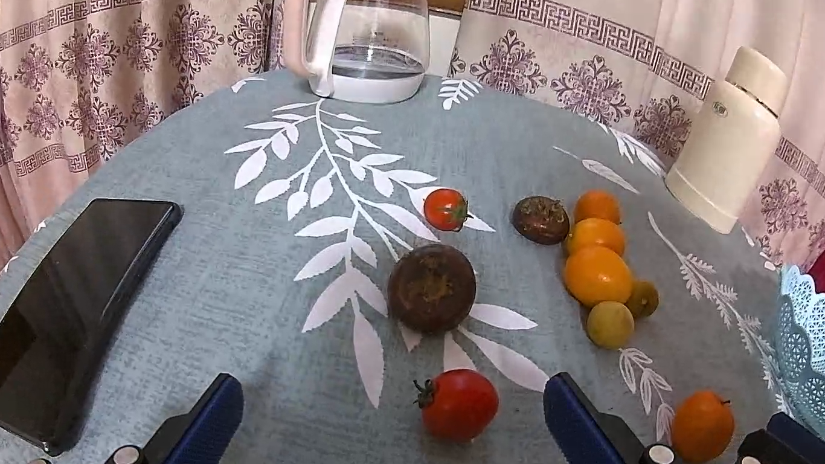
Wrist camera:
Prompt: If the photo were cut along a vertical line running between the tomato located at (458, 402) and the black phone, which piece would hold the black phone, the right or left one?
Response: left

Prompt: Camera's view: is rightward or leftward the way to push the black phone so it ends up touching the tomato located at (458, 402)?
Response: rightward

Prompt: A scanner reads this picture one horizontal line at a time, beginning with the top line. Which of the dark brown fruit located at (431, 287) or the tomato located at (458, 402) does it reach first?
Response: the dark brown fruit

